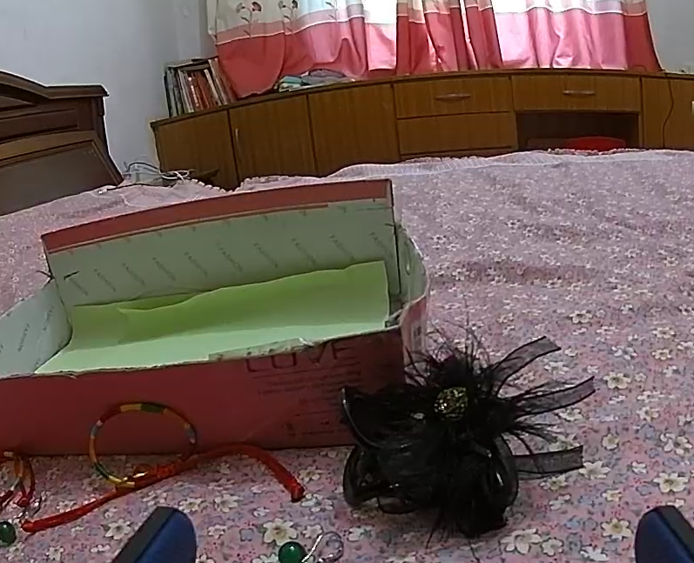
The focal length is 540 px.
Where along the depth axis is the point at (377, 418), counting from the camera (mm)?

About 179 millimeters

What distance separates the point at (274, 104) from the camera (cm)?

About 230.4 centimeters

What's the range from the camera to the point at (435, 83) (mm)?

About 2187 millimeters

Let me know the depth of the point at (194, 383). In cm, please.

About 21.1 centimeters

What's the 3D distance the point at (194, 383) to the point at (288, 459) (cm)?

About 5.0 centimeters

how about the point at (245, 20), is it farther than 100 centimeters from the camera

Yes

